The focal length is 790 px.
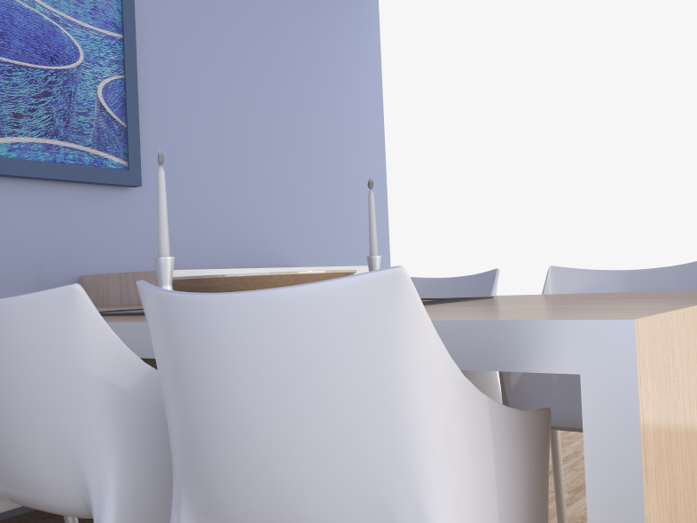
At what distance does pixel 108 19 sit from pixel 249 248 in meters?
1.22

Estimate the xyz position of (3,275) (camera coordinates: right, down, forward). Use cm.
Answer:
(-122, 5, 277)

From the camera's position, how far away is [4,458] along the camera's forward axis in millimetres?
1280

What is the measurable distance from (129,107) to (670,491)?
267cm

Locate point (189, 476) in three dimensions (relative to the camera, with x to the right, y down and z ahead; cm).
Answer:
(-21, 29, 105)

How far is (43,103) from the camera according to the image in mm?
2854

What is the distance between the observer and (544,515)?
3.60 ft

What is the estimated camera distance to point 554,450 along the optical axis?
225 cm

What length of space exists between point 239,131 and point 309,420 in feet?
9.97

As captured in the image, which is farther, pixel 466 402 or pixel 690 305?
pixel 690 305

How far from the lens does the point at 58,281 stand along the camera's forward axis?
295 cm

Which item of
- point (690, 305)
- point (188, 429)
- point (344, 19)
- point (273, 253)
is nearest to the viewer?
point (188, 429)

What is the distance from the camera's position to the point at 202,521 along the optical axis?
1.06m

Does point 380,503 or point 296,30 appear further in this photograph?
point 296,30

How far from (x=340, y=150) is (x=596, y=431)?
3.59m

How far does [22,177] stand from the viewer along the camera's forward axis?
110 inches

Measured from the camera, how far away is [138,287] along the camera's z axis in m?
1.07

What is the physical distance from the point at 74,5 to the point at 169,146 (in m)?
0.69

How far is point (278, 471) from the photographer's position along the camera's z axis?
3.00ft

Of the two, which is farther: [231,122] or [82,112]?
[231,122]

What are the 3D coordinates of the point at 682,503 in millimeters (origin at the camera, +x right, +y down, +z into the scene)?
(447, 324, 1055)

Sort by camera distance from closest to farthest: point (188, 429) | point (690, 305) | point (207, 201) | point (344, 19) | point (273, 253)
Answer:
1. point (188, 429)
2. point (690, 305)
3. point (207, 201)
4. point (273, 253)
5. point (344, 19)

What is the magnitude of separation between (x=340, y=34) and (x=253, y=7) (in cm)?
73
